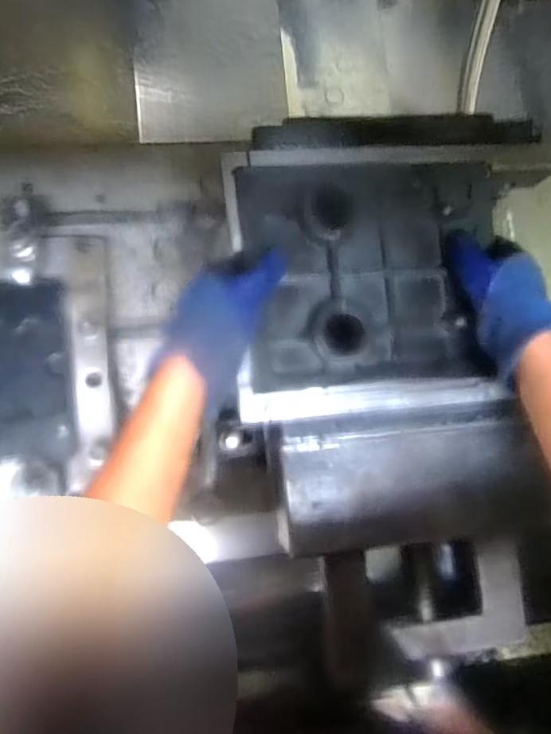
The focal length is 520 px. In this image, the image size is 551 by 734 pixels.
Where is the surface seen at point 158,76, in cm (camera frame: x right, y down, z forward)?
(-21.9, -54.7, 97.4)

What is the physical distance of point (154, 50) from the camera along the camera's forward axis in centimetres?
98.6

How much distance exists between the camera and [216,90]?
100.6cm

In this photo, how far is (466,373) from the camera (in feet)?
1.61

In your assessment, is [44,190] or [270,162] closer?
[270,162]

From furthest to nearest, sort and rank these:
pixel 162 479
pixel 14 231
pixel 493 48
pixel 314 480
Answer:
pixel 493 48 → pixel 14 231 → pixel 314 480 → pixel 162 479

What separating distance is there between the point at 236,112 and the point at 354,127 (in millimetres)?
593

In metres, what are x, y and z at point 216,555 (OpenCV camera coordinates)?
(-0.114, 0.367, 1.010)

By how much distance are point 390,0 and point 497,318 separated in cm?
139.4

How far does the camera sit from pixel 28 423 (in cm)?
59.1

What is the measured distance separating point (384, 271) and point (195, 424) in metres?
0.23

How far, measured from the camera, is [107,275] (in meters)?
0.66

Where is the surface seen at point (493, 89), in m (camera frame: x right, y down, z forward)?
(0.619, -0.788, 1.473)

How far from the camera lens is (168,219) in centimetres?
69.1

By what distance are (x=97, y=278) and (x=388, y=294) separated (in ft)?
1.23

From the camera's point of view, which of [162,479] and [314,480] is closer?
[162,479]

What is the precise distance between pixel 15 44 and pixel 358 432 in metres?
1.04

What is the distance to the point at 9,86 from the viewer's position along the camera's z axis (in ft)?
3.29

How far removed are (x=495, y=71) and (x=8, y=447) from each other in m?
1.57

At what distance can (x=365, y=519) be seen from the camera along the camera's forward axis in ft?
1.63

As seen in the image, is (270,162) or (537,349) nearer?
(537,349)

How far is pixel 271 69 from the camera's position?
1092mm

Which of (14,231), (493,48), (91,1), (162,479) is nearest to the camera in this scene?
(162,479)
